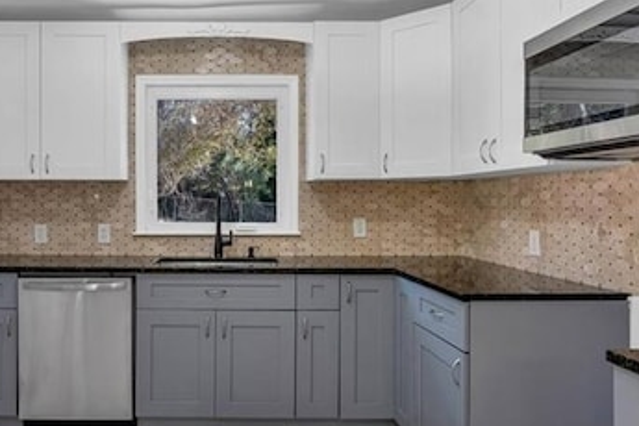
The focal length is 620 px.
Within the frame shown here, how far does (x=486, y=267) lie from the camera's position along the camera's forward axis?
3.36 m

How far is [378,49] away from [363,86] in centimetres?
22

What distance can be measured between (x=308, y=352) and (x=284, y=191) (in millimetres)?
1048

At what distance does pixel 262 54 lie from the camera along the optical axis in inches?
149

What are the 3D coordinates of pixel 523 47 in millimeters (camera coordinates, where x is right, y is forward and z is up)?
(742, 2446, 619)

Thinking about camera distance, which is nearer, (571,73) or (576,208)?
(571,73)

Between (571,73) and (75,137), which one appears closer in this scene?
(571,73)

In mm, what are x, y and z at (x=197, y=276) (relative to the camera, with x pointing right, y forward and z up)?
(-641, 3182, -332)

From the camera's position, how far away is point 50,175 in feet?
10.9

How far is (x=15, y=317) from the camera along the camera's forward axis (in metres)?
3.03

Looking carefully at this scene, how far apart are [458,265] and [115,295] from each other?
180cm

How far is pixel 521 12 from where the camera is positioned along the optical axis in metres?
2.50

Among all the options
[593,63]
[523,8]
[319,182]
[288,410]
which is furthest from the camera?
[319,182]

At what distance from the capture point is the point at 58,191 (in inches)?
141

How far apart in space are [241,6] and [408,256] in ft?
5.71

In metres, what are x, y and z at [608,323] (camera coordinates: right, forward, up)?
(1.05, 2.49, -0.40)

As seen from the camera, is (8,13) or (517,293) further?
(8,13)

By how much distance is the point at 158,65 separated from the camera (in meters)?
3.69

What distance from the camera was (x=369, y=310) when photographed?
331 centimetres

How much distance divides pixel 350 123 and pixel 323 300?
1.01 metres

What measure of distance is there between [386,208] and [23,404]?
233 cm

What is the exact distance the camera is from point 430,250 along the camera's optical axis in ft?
12.9

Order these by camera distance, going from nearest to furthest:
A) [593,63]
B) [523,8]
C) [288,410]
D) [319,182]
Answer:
[593,63] → [523,8] → [288,410] → [319,182]
